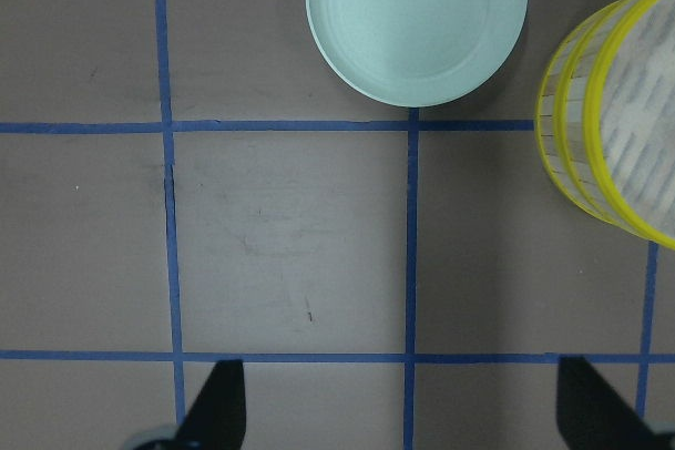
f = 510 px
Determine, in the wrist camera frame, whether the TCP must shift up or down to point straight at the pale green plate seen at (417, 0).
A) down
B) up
B
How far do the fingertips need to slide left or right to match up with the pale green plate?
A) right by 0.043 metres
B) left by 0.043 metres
A
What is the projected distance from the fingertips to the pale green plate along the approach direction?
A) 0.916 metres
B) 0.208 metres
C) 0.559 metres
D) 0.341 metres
D
